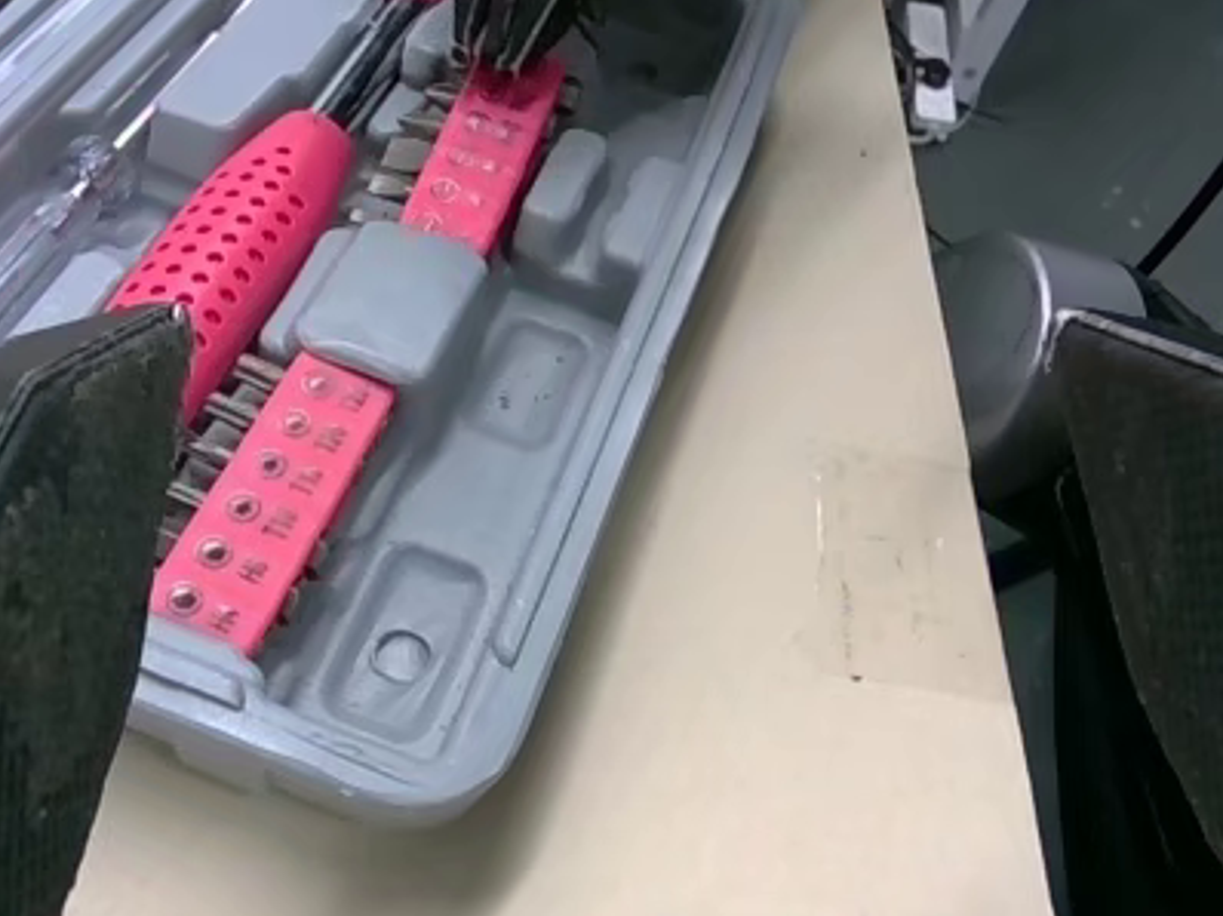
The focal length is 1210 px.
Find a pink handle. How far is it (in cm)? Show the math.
Position in the image: (235, 244)
Opposite edges: (180, 210), (283, 288)
Span in pixels = sqrt((283 - 180)**2 + (288 - 210)**2) = 129 px
Physical span ~ 2.0 cm
Depth = focal length * physical span / span in pixels = 1210 * 2.0 / 129 = 18.8 cm
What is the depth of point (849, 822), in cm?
16.4
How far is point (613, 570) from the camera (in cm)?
18.6
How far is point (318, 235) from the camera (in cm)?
19.9
